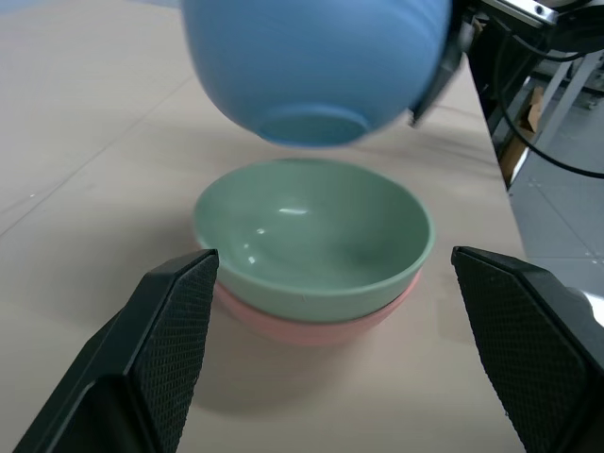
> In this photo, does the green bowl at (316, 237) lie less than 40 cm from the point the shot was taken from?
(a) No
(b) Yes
b
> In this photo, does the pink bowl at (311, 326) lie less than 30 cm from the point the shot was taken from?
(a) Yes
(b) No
a
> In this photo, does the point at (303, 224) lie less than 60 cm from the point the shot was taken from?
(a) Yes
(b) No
a
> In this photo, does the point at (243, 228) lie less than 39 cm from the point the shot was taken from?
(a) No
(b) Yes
b
